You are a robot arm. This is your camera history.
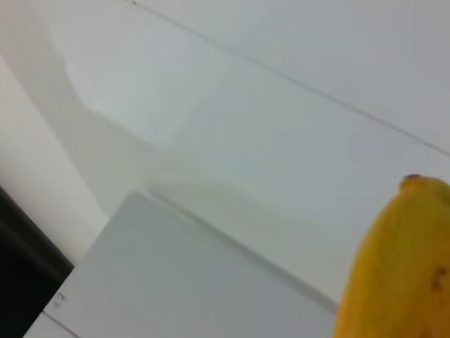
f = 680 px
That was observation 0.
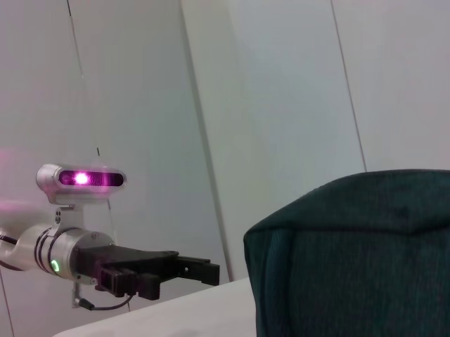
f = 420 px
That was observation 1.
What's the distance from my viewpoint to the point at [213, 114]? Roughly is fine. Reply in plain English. The point at [213, 114] sits 1.3 m from the camera.
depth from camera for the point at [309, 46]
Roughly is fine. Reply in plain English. Measured from the camera, the point at [309, 46] is 0.8 m away.
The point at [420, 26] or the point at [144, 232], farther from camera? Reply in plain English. Of the point at [420, 26] and the point at [144, 232], the more distant from the viewpoint is the point at [144, 232].
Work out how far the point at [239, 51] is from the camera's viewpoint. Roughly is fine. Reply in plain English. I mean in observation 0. Looking through the camera, the point at [239, 51] is about 0.7 m away.
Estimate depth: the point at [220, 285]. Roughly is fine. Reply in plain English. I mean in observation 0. The distance between the lens and the point at [220, 285] is 1.4 m.
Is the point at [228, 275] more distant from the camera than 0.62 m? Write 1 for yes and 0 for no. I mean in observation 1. 1
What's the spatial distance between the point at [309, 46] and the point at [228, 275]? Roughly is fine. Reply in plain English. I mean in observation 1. The distance separating the point at [309, 46] and the point at [228, 275] is roughly 0.9 m.
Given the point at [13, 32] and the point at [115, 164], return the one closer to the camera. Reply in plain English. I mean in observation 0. Of the point at [13, 32] and the point at [115, 164], the camera is closer to the point at [13, 32].
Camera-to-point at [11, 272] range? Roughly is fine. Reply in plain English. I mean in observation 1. The estimated depth of the point at [11, 272] from the camera is 1.4 m.
